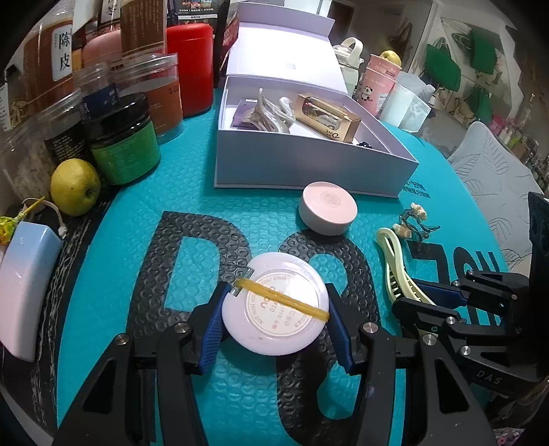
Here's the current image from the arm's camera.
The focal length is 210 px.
Q1. From the camera, how far is the open white box near (309,164) in millimetres?
A1. Roughly 182 mm from the viewpoint.

Q2. Tell me how wide the round pink-topped jar near (328,207) is. [millimetres]
A2. Around 47 mm, I'd say.

Q3. Is it the red canister near (189,68) or the pink panda tumbler near (376,85) that's closer to the camera?
A3. The red canister is in front.

Q4. How far do you reckon the flat round white compact near (275,305) is from the open white box near (309,164) in millimetres?
A4. Looks like 132 mm.

